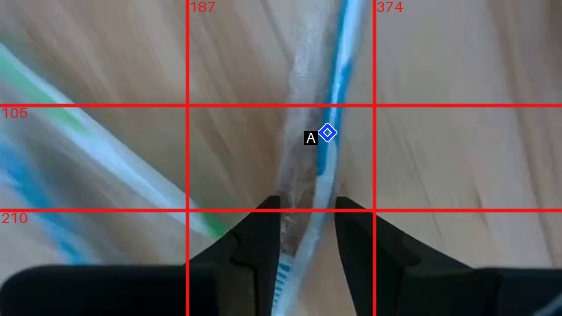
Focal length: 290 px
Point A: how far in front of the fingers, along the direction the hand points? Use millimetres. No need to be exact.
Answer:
12 mm
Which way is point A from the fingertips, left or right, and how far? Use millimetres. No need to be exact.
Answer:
7 mm right
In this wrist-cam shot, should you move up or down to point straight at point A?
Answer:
up
